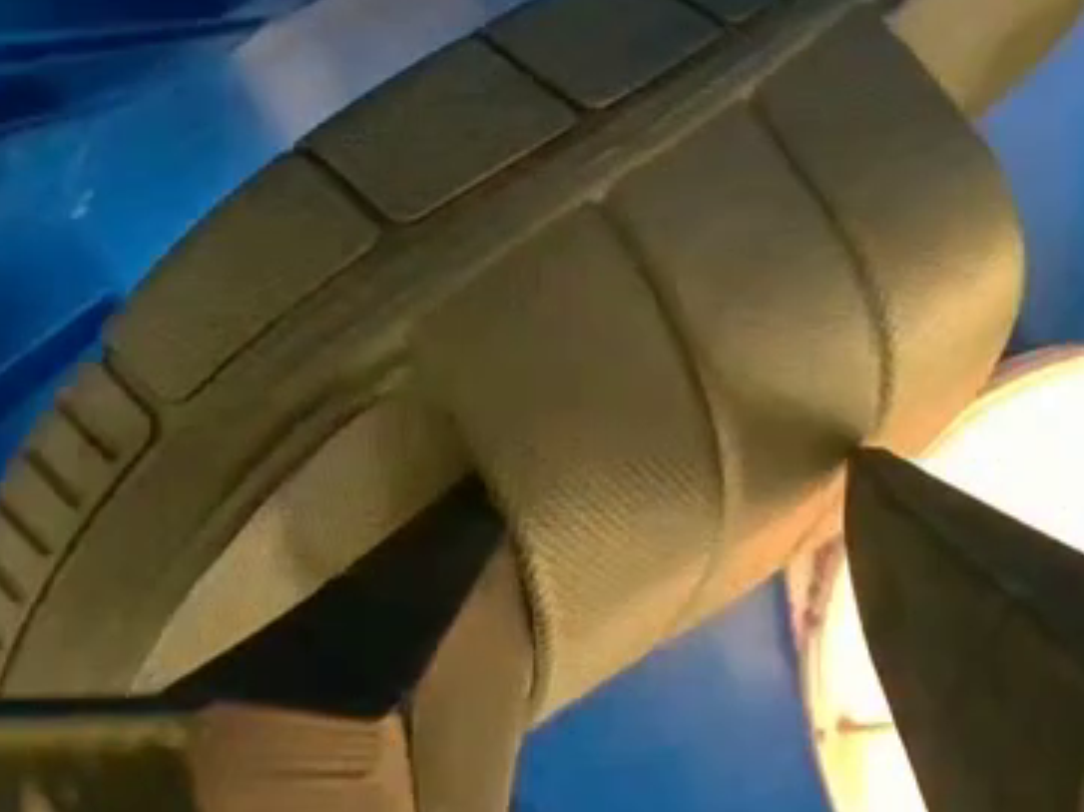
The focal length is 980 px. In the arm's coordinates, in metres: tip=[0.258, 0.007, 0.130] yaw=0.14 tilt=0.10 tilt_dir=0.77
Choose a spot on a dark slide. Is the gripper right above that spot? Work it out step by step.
Dark slide: at (573, 295)
Spot straight below the gripper: (718, 487)
Offset right in the picture ≈ -0.016 m
Offset up in the picture ≈ 0.024 m
Picture right, in the arm's axes = (cos(yaw), sin(yaw)) = (cos(0.14), sin(0.14)) = (0.990, 0.140)
Picture up, in the arm's axes = (-sin(yaw), cos(yaw)) = (-0.140, 0.990)
Move = offset right × picture right + offset up × picture up = -0.016 × (0.990, 0.140) + 0.024 × (-0.140, 0.990) = (-0.019, 0.022) m
Target = tip + move = (0.258, 0.007) + (-0.019, 0.022) = (0.239, 0.029) m
Length of the move = √((-0.019)² + 0.022²) = 0.029 m
Lined up (within 0.02 m)? 0.029 ≥ 0.02, so no
